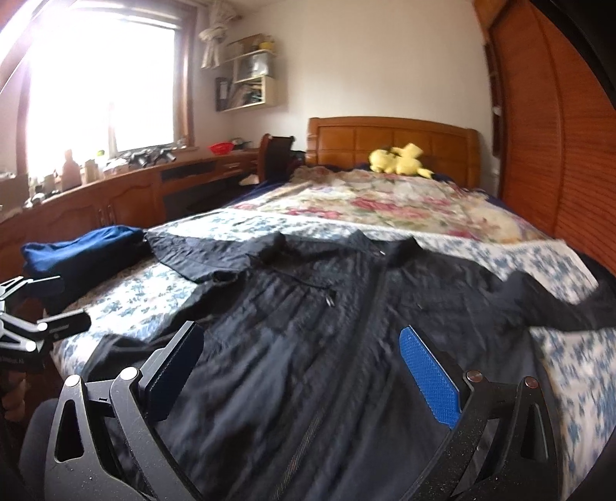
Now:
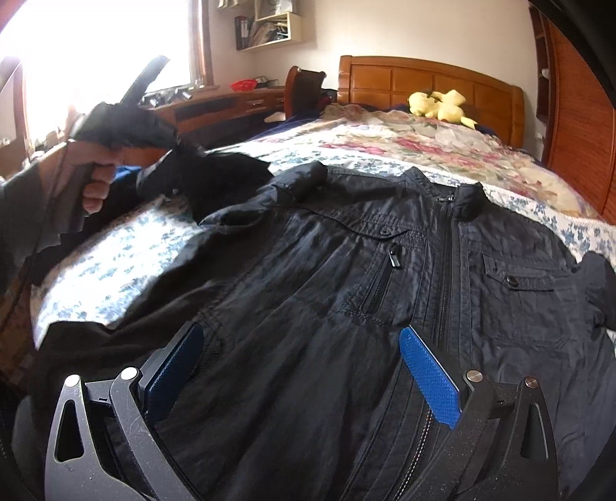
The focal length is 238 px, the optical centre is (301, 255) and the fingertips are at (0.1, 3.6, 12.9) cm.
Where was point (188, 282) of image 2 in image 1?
[196, 315]
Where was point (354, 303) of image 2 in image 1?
[300, 327]
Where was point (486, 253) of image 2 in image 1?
[405, 289]
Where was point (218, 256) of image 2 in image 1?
[215, 300]
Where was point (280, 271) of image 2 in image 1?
[253, 309]
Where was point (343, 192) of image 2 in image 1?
[299, 255]
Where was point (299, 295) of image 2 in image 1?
[265, 322]
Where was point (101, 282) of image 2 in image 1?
[123, 318]
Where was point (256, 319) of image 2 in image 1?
[240, 334]
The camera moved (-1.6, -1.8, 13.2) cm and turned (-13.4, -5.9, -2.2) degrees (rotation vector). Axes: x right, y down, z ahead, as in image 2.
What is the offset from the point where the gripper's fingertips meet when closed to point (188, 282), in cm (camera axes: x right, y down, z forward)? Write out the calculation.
Match in image 1: (196, 315)
Lens distortion: too large to triangulate
Depth ≈ 19.0 cm
Right of the camera ≈ -9.9 cm
Down from the camera ≈ 2.4 cm
From the fingertips = (right, down, depth) - fingertips = (-9.9, 2.4, 19.0) - (0.1, 3.6, 12.9) = (-10.0, -1.2, 6.1) cm
Is that point where the fingertips would close? no
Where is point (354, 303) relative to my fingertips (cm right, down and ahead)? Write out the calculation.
Match in image 1: (300, 327)
Lens distortion: small
Corrected for the turn = (300, 327) rotated by (13.4, 5.9, 2.2) degrees = (323, 270)
Disparity in y = 270 - 303 = -33 px
Pixels from centre = 270 - 255 = 15 px
Depth = (focal length · move down - pixels from centre · move ahead) / disparity = (238 · (-1.8) - 15 · 13.2) / (-33) = (-428.4 - 198) / (-33) = -626.4 / (-33) = 19.0 cm
Right of the camera ≈ 4.4 cm
Down from the camera ≈ 4.0 cm
From the fingertips = (right, down, depth) - fingertips = (4.4, 4.0, 19.0) - (0.1, 3.6, 12.9) = (4.3, 0.4, 6.1) cm
Is that point where the fingertips would close? no
